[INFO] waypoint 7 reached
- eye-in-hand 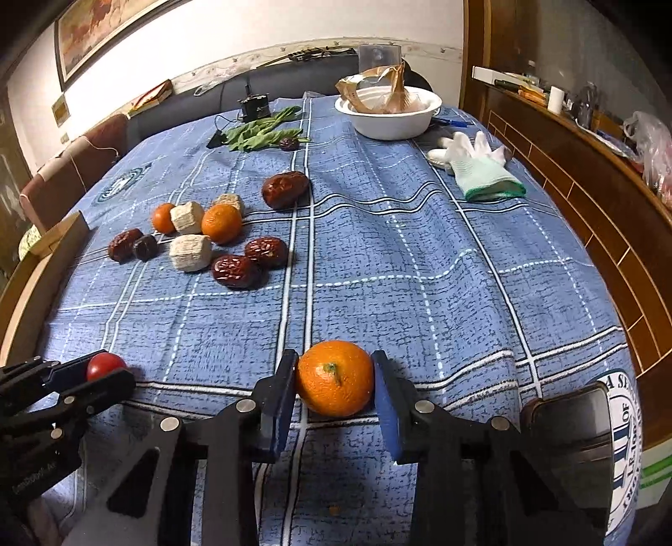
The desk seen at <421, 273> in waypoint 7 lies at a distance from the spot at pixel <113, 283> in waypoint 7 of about 26.9cm.
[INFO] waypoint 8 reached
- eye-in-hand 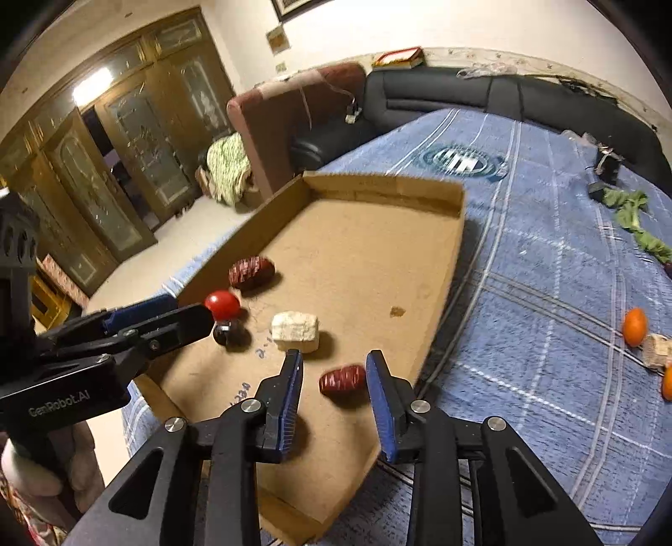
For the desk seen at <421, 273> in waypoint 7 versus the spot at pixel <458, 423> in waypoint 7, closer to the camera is the spot at pixel <458, 423> in waypoint 7.
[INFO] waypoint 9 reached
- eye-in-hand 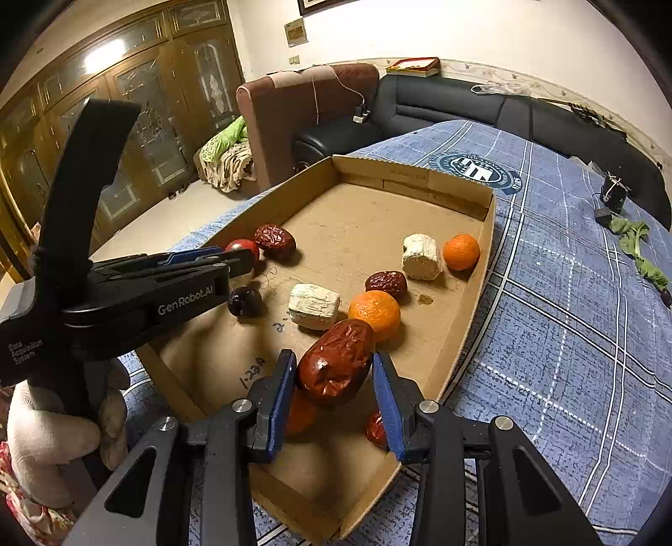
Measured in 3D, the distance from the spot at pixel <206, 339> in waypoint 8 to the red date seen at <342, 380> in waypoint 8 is 14.0cm.
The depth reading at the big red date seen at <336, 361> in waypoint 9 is 10.9cm.
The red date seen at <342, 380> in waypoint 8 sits 14.7cm from the camera.
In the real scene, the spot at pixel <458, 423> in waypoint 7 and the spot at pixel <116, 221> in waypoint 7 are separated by 41.3cm, point to point.
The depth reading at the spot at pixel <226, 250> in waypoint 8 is 25.0cm.
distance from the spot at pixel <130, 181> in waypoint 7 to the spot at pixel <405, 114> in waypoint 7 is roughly 49.1cm
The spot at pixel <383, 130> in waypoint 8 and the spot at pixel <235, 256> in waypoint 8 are 145.5cm apart.
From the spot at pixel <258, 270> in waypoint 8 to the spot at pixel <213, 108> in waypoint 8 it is 342.2cm.
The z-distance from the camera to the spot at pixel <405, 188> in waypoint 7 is 22.4cm.
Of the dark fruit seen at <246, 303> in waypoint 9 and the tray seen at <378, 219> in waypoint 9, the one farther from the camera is the tray.
